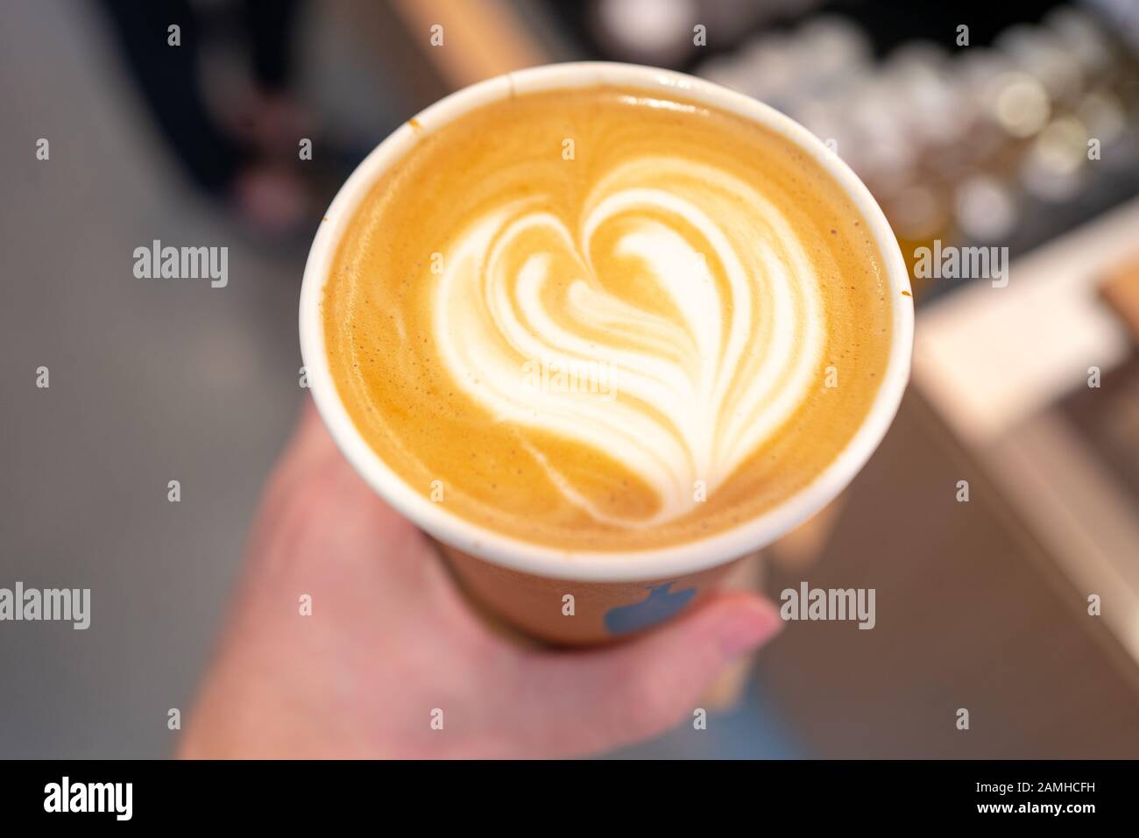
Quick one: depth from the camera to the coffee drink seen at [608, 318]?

It's 0.207 m away.

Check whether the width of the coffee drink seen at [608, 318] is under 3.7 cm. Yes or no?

no

